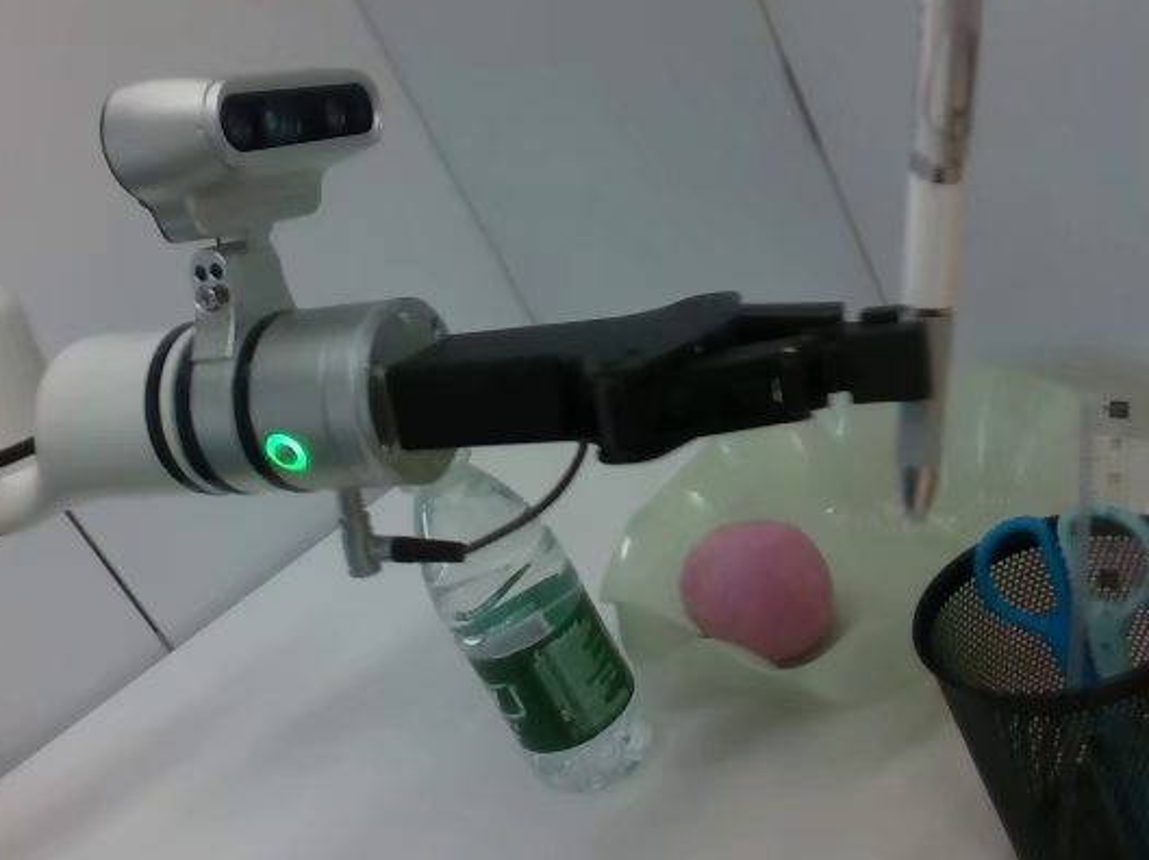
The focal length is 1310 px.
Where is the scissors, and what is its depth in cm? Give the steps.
Pixel: (1078, 602)
Endpoints: (1061, 520), (1061, 669)
Size in the image = 669 - 520 = 149 px
True size: about 4.6 cm
Distance = focal length * true size / size in the image = 1310 * 4.6 / 149 = 40.4 cm
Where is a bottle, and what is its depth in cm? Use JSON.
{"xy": [513, 602], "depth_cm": 53.7}
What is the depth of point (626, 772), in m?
0.571
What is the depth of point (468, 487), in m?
0.536
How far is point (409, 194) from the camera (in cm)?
98.5
